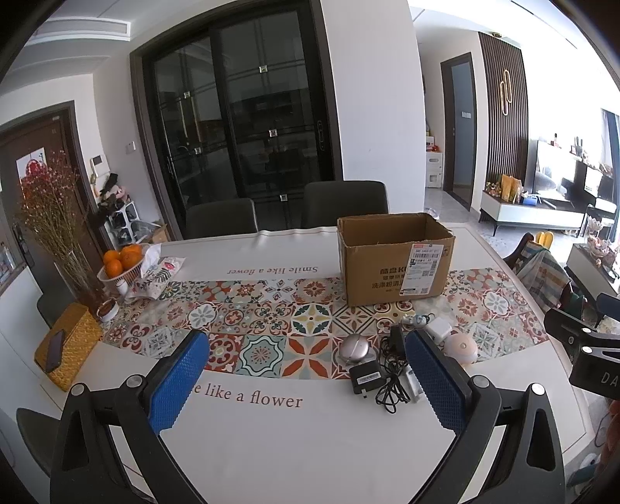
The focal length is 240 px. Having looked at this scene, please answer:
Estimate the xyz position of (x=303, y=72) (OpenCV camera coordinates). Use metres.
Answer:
(-0.030, -1.298, 1.234)

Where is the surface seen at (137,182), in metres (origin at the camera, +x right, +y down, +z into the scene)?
(-1.527, -0.732, 1.646)

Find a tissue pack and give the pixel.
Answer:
(154, 273)

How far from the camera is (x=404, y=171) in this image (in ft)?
4.83

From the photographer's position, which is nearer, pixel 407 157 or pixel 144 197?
pixel 407 157

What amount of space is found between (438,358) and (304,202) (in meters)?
1.00

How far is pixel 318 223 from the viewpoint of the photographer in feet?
3.36

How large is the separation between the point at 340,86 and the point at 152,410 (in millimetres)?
1653

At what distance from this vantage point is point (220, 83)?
1283 mm

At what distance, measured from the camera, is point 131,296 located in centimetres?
60.1

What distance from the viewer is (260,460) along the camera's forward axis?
0.26 metres

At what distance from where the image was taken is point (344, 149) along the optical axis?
4.714ft

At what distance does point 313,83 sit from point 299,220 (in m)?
1.05

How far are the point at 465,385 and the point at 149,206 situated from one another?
2346mm

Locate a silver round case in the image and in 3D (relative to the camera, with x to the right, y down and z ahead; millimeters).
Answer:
(352, 347), at (79, 148, 396)

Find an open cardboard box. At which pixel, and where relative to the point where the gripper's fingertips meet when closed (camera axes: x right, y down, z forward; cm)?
(393,257), offset (16.8, -4.7, 31.2)

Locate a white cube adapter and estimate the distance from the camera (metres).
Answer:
[438, 329], 0.393 metres

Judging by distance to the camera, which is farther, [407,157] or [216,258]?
[407,157]

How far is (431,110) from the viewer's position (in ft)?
9.78

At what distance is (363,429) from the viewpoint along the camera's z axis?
0.29 m

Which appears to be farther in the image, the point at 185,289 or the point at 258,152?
the point at 258,152

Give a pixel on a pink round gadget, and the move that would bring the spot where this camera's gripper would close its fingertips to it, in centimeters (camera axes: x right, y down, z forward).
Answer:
[460, 347], offset (27.3, 11.4, 21.2)

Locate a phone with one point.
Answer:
[55,351]
